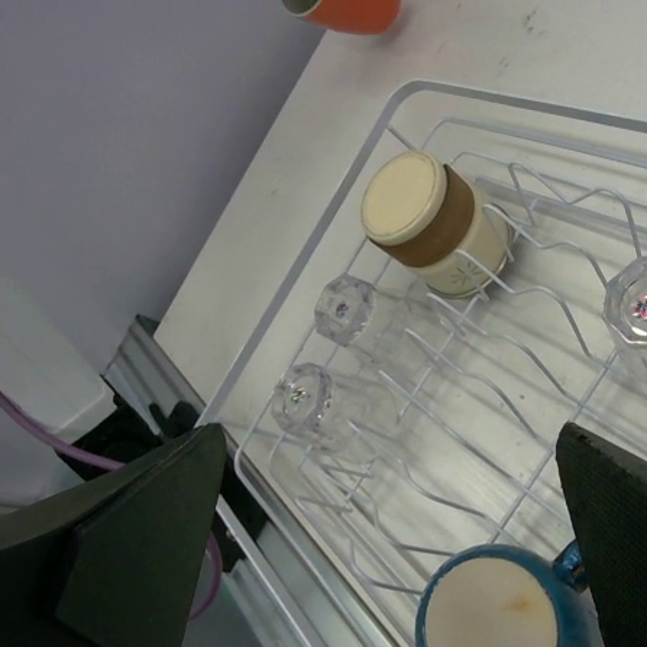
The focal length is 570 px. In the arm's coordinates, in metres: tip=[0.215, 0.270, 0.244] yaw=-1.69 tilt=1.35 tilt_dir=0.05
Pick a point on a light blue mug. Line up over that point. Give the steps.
Light blue mug: at (494, 626)
Going straight down, the gripper lands at: (640, 519)
Offset right in the picture ≈ -0.045 m
Offset up in the picture ≈ -0.052 m
Picture right, in the arm's axes = (cos(yaw), sin(yaw)) = (cos(-1.69), sin(-1.69)) = (-0.119, -0.993)
Picture up, in the arm's axes = (-sin(yaw), cos(yaw)) = (0.993, -0.119)
Move = offset right * picture right + offset up * picture up = -0.045 * (-0.119, -0.993) + (-0.052) * (0.993, -0.119) = (-0.046, 0.051) m
Goal = tip + move = (0.215, 0.270) + (-0.046, 0.051) = (0.169, 0.321) m
Distance to move = sqrt((-0.046)^2 + 0.051^2) = 0.069 m
Lined up before moving (within 0.02 m)? 0.069 >= 0.02, so no
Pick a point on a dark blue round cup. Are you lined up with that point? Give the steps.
Dark blue round cup: at (562, 578)
Going straight down, the gripper lands at: (640, 519)
Offset right in the picture ≈ -0.024 m
Offset up in the picture ≈ -0.031 m
Picture right, in the arm's axes = (cos(yaw), sin(yaw)) = (cos(-1.69), sin(-1.69)) = (-0.119, -0.993)
Picture up, in the arm's axes = (-sin(yaw), cos(yaw)) = (0.993, -0.119)
Move = offset right * picture right + offset up * picture up = -0.024 * (-0.119, -0.993) + (-0.031) * (0.993, -0.119) = (-0.028, 0.028) m
Goal = tip + move = (0.215, 0.270) + (-0.028, 0.028) = (0.187, 0.298) m
Distance to move = sqrt((-0.028)^2 + 0.028^2) = 0.040 m
Lined up (within 0.02 m)? 0.040 >= 0.02, so no
